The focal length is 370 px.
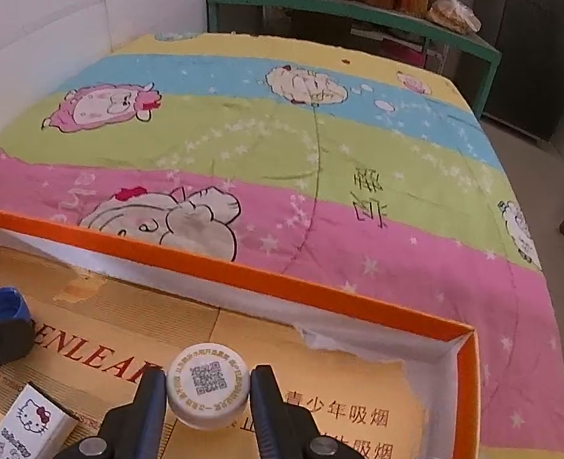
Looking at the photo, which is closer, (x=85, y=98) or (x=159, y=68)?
(x=85, y=98)

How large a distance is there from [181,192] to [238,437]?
0.152m

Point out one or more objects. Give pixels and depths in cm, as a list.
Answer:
- small white cartoon-cat carton (28, 430): 9.5 cm
- orange-rimmed box (202, 278): 15.3 cm
- striped cartoon bedspread (273, 153): 26.4 cm
- white cap (209, 386): 11.2 cm
- green table (350, 10): 82.8 cm

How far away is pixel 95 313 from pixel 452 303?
0.624 ft

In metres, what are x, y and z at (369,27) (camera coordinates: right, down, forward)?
(0.456, -0.969, 1.528)

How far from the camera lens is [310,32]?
1.556 m

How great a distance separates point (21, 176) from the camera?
0.738 feet

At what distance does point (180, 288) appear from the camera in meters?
0.161

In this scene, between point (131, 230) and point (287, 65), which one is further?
point (287, 65)

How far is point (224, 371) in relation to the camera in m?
0.116

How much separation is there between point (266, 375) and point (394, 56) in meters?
1.681

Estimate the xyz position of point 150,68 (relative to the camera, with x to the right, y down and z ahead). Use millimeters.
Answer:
(-144, -195, 381)

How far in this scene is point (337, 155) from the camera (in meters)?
0.274

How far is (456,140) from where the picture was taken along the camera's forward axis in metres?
0.335

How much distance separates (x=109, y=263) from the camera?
0.159 metres

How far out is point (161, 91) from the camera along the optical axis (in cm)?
33.3

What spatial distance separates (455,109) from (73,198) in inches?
16.53

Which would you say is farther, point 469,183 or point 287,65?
point 287,65
